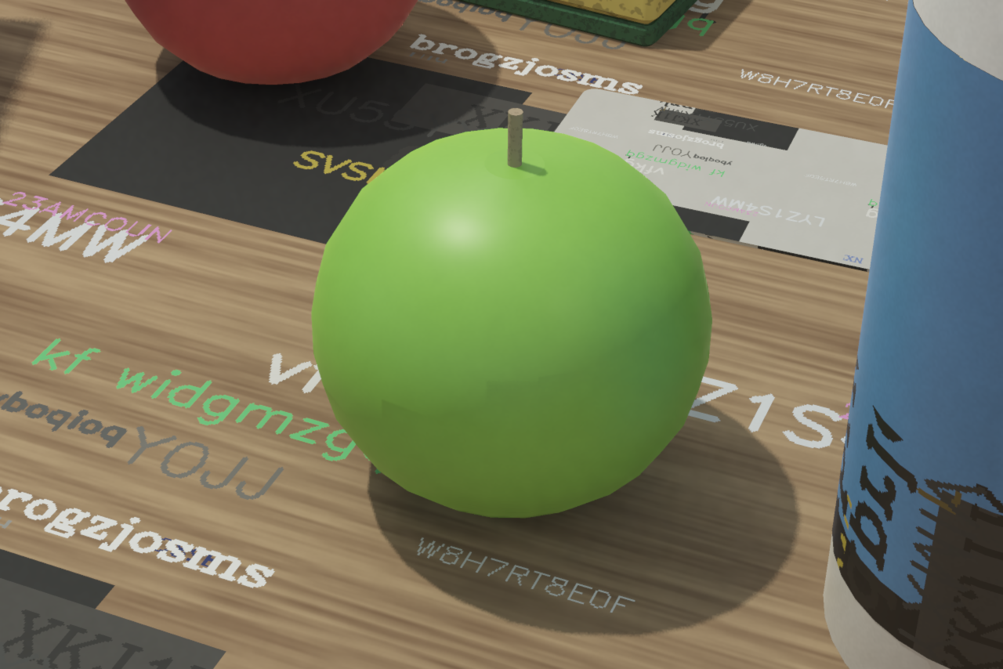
For this image, determine the depth of the card at (745, 175). [cm] A rough figure will do. Don't use digits.
Answer:
forty-seven centimetres
Determine whether the spot at (223, 73) is located at a distance greater than 100 centimetres from the camera. Yes or no?
Answer:
no
Depth reading at the spot at (875, 201)? [cm] A rough figure will do. Don't use digits.
Answer:
forty-six centimetres
Relative to the spot at (431, 215), how far back does the spot at (728, 128) sit? [cm] A rough figure will do. Don't use digits.
Answer:
fifteen centimetres
